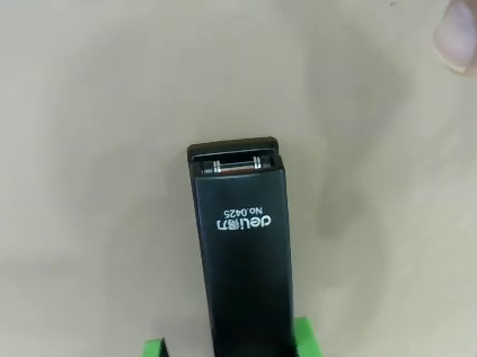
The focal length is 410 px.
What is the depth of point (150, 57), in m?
0.131
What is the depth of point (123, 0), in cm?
12.1
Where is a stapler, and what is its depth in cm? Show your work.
Position in the image: (241, 306)
Edge pixels: (208, 300), (292, 289)
Size in the image = √((292 − 208)² + (300 − 289)²) = 85 px
True size ≈ 2.7 cm
Depth = focal length × true size ÷ size in the image = 410 × 2.7 ÷ 85 = 13.0 cm
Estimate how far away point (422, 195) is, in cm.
16.0
